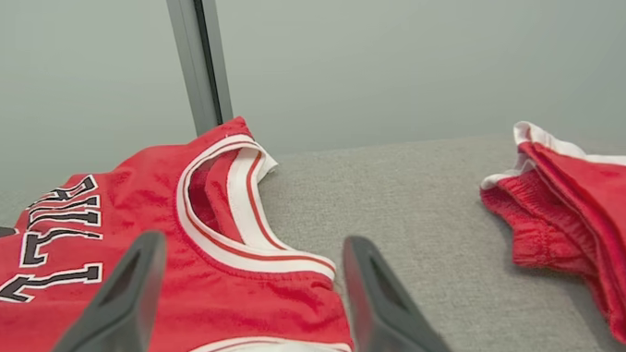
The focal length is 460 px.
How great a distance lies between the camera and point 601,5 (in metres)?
0.659

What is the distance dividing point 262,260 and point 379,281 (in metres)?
0.184

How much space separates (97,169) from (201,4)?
324mm

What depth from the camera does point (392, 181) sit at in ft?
1.248

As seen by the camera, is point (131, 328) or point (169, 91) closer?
point (131, 328)

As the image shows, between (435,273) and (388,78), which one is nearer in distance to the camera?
(435,273)

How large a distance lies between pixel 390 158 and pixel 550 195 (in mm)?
158

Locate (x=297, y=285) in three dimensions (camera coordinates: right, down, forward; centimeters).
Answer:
(-0.9, 6.1, 24.9)

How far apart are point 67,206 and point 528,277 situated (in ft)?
1.004

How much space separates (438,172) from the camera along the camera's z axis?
1.287 ft

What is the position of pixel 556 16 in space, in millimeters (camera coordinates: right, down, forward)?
(324, -213, 664)

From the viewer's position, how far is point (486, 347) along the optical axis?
0.232 m

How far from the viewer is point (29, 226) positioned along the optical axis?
0.953 ft

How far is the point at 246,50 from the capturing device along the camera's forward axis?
0.669 metres

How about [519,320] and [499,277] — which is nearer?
[519,320]

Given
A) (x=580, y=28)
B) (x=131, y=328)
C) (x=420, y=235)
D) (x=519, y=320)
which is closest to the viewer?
(x=131, y=328)

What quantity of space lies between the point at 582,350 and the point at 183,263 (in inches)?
8.88

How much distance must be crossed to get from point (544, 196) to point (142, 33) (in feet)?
1.866

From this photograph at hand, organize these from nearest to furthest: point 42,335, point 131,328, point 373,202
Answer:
point 131,328 < point 42,335 < point 373,202

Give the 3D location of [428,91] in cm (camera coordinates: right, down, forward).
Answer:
(16.8, -12.4, 70.9)

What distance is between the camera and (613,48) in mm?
687

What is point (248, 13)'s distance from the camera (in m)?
0.644

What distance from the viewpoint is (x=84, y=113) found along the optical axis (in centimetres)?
69.5
